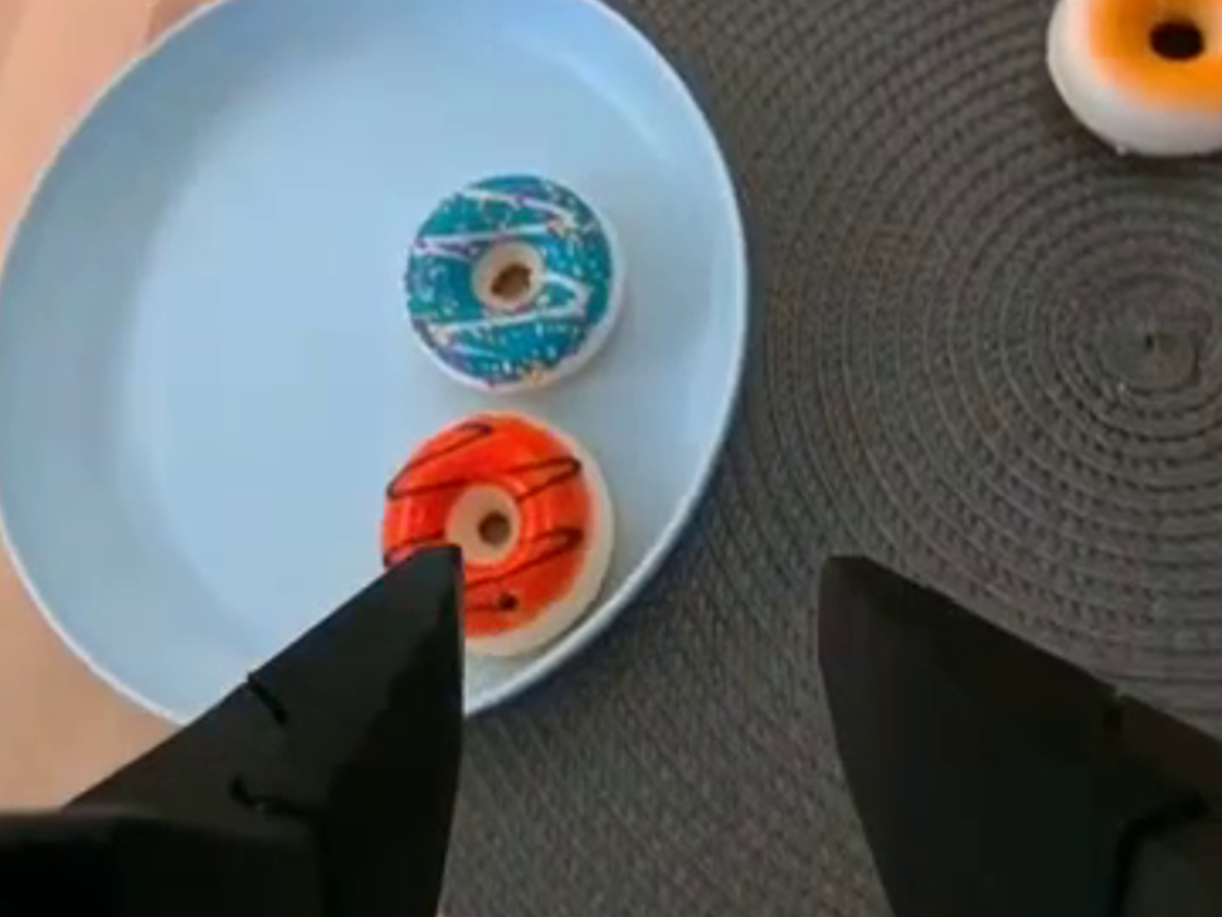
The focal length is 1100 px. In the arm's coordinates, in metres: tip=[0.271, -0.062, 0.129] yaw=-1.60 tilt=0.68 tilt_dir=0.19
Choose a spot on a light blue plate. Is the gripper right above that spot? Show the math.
Light blue plate: at (144, 365)
Spot straight below the gripper: (715, 683)
Error right in the picture ≈ -0.138 m
Error up in the picture ≈ 0.079 m
Picture right, in the arm's axes = (cos(yaw), sin(yaw)) = (cos(-1.60), sin(-1.60)) = (-0.029, -1.000)
Picture up, in the arm's axes = (-sin(yaw), cos(yaw)) = (1.000, -0.029)
Move = error right × picture right + error up × picture up = -0.138 × (-0.029, -1.000) + 0.079 × (1.000, -0.029) = (0.083, 0.136) m
Goal = tip + move = (0.271, -0.062) + (0.083, 0.136) = (0.354, 0.074) m
Length of the move = √(0.083² + 0.136²) = 0.159 m
Lined up (within 0.02 m)? 0.159 ≥ 0.02, so no
